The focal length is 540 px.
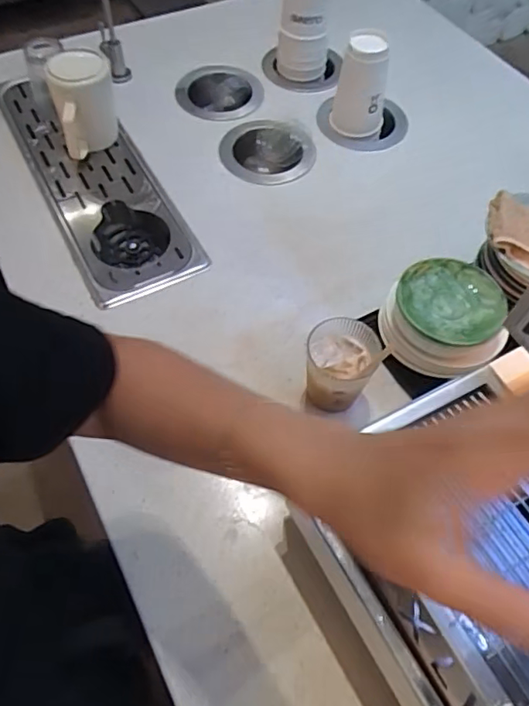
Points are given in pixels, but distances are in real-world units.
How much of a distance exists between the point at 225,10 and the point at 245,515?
97.6 cm

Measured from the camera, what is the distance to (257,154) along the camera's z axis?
88.4cm

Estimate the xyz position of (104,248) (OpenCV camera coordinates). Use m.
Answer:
(-0.226, -0.147, 0.769)

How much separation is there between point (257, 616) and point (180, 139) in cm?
71.6

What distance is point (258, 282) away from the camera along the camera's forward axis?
28.35 inches

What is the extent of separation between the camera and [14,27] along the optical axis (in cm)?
203.6

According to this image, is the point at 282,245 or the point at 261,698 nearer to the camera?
the point at 261,698

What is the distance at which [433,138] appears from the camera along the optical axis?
904 millimetres

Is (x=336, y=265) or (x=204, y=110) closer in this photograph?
(x=336, y=265)

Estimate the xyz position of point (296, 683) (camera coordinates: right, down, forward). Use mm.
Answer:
(28, 293, 483)

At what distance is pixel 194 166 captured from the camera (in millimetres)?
868

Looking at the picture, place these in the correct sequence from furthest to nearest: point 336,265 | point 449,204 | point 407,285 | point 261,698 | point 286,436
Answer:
point 449,204, point 336,265, point 407,285, point 261,698, point 286,436

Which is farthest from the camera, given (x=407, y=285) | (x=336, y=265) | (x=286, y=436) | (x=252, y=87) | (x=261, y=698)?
(x=252, y=87)

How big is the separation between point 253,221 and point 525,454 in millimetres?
671

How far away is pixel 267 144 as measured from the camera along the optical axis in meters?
0.881

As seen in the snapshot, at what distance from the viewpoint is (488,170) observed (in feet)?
2.829

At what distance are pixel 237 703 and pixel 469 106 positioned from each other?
3.049 feet

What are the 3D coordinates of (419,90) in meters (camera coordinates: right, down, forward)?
(0.268, -0.453, 0.942)

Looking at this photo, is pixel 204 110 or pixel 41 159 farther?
pixel 204 110

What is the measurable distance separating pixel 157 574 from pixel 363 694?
0.216m

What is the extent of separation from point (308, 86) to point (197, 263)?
1.523ft

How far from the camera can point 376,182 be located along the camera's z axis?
2.848 feet

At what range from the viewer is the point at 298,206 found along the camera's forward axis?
81.5 cm
